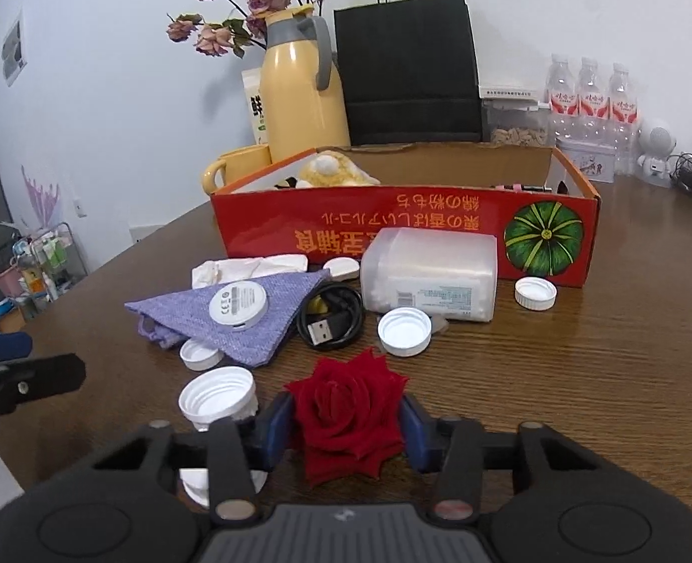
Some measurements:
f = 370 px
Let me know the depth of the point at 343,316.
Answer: 223 mm.
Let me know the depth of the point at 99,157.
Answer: 1134 mm.
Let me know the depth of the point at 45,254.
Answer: 1280 mm.
